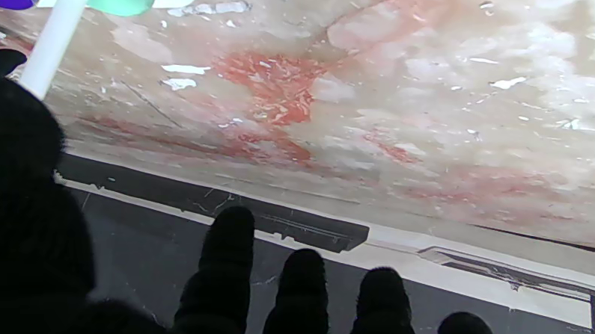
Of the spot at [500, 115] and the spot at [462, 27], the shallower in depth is the spot at [462, 27].
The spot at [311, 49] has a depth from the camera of 22cm.
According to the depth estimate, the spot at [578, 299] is 51cm from the camera.
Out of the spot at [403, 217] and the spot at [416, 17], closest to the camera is the spot at [416, 17].
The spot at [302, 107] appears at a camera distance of 29cm.
